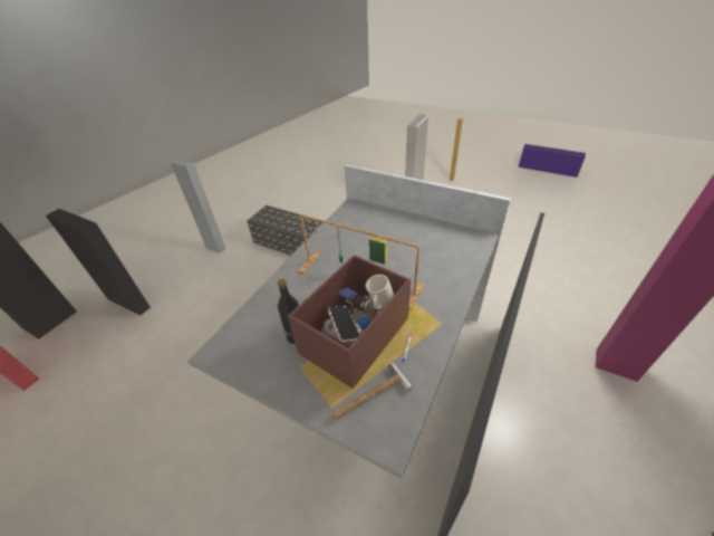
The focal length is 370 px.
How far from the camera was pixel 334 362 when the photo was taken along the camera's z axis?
4.043 feet

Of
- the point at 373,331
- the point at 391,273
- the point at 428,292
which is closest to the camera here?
the point at 373,331

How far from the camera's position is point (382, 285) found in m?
1.389

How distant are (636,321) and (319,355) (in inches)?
60.80

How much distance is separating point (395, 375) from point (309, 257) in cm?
72.5

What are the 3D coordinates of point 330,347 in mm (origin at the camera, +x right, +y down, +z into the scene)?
(-84, 257, 1181)

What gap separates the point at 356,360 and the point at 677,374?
194.8cm

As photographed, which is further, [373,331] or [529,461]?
[529,461]

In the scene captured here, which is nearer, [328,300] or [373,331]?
[373,331]

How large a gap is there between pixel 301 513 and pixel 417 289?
1101 millimetres

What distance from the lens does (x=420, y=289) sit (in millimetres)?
1586

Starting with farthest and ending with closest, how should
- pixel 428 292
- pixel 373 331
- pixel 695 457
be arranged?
pixel 695 457, pixel 428 292, pixel 373 331

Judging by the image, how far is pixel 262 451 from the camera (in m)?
1.805

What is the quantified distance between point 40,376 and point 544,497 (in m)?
2.791

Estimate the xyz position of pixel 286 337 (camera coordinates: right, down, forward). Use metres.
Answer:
(-0.276, 0.272, 1.428)

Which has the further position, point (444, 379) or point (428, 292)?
point (444, 379)

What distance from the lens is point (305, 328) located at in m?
1.215

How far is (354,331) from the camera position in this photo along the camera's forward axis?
124.8 centimetres

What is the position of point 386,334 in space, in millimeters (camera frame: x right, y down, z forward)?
(108, 243, 1343)

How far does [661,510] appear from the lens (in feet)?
5.081

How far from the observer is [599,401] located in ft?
6.266

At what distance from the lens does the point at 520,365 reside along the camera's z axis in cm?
208.5

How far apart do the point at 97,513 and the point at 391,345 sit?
1541 millimetres
